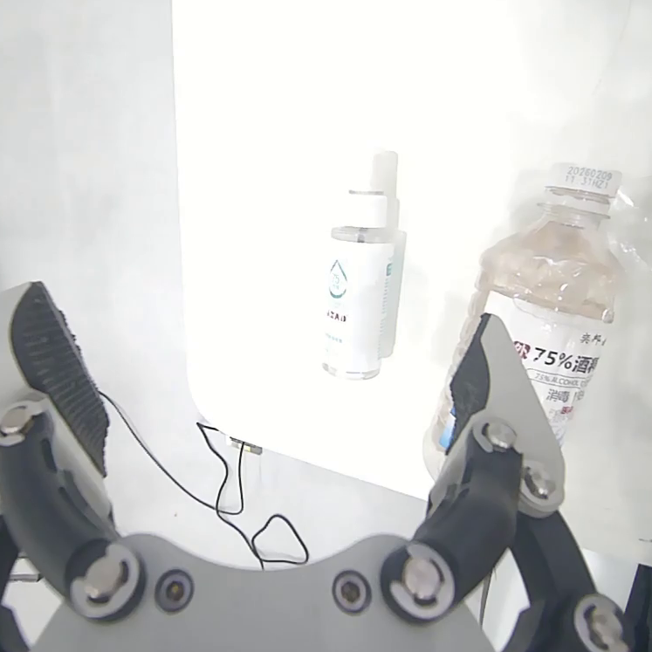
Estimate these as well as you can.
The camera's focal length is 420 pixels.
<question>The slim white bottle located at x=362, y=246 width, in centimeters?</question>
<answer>3.7 cm.</answer>
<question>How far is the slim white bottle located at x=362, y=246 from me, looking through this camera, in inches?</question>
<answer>9.6 in.</answer>
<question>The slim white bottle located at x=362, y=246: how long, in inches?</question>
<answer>4.6 in.</answer>
